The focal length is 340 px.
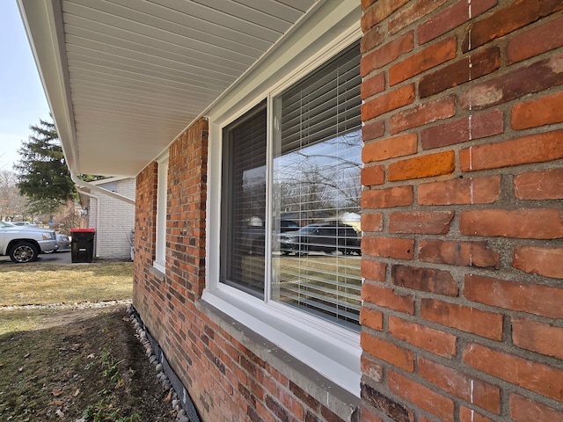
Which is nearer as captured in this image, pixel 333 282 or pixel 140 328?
pixel 333 282

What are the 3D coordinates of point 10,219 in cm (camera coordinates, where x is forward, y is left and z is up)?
(2822, 2220, -69)

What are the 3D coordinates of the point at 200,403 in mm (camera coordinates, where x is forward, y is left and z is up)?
(2746, 650, -1535)

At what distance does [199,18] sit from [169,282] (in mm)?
2900

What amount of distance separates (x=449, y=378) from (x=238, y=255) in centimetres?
198

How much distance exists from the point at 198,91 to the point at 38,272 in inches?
436

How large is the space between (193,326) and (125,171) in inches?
180

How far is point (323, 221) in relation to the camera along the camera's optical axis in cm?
179

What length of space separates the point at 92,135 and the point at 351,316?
3.57m

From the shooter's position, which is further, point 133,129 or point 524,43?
point 133,129

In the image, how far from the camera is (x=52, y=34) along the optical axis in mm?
1721

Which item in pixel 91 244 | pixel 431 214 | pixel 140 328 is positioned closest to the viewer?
pixel 431 214

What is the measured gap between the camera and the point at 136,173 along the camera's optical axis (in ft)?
22.0

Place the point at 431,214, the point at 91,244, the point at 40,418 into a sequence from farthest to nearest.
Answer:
the point at 91,244 → the point at 40,418 → the point at 431,214

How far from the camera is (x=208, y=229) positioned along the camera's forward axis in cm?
288

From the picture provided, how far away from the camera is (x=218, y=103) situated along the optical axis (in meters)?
2.74

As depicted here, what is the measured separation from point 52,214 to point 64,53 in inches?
1244

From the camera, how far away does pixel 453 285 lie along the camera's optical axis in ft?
2.90

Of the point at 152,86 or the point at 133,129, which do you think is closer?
the point at 152,86

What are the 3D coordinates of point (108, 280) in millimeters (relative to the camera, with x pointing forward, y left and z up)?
(9781, 4918, -1965)

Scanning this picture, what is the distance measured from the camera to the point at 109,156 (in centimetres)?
507

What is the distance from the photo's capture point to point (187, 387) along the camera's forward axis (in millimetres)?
3049

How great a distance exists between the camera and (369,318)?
1.12 m
